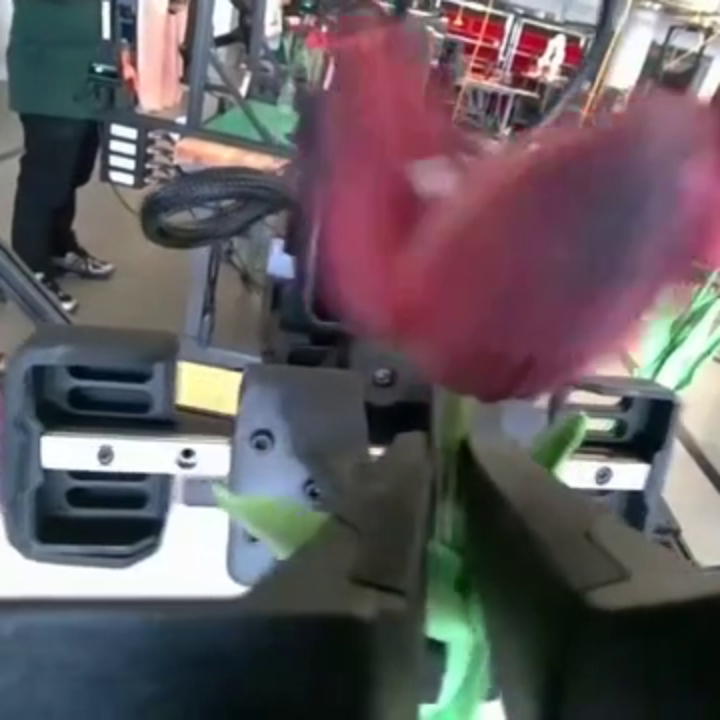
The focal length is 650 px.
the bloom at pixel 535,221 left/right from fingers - Right by 1.1 cm
